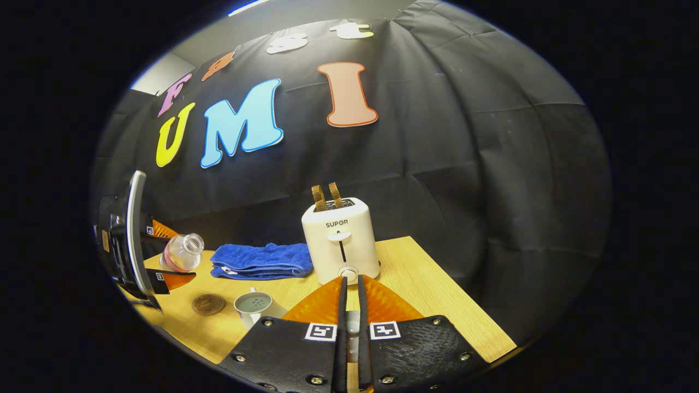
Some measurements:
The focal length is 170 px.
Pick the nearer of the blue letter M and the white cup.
the white cup
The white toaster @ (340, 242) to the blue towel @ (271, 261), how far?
0.222 metres
